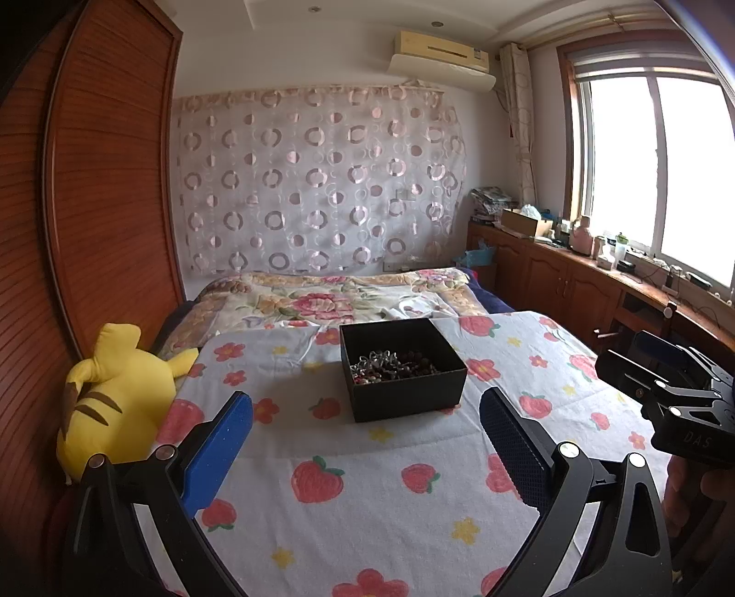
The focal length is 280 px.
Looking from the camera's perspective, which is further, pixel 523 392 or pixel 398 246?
pixel 398 246

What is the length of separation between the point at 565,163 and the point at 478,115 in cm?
86.1

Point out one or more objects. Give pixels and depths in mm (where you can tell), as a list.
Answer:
- wooden wardrobe (92, 183)
- floral quilt (340, 298): 1279 mm
- yellow plush toy (115, 395)
- flowered cloth (367, 496): 213 mm
- black open box (404, 390): 285 mm

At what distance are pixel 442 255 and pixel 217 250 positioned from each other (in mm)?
1827

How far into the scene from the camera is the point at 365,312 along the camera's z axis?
1.150 metres

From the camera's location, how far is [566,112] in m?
1.257

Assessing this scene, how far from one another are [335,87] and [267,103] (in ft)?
1.696

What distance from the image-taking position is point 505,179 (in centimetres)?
207.7

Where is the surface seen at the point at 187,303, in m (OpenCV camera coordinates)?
(-0.841, -0.041, 1.135)

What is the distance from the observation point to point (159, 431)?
0.815ft

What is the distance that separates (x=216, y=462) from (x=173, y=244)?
134.1cm

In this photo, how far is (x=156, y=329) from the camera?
0.900 meters

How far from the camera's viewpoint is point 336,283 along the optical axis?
1.449 meters

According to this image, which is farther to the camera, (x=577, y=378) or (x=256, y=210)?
(x=256, y=210)

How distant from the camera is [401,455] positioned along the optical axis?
0.255 metres

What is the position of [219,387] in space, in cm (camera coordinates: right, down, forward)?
(-20.0, 10.1, 33.6)

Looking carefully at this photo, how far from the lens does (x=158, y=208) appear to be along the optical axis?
896mm
